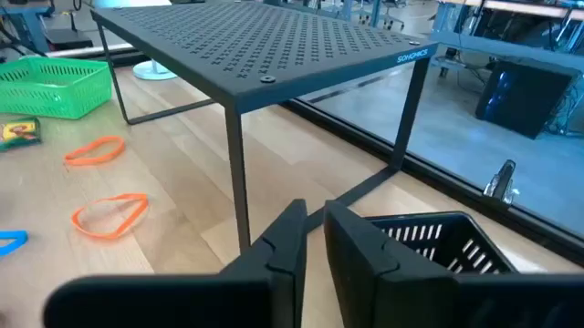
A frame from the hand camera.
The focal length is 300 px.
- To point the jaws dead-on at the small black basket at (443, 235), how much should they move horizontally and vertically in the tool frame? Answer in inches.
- right 4.5 inches and down 3.3 inches
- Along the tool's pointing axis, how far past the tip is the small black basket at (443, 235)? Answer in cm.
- 11.0 centimeters
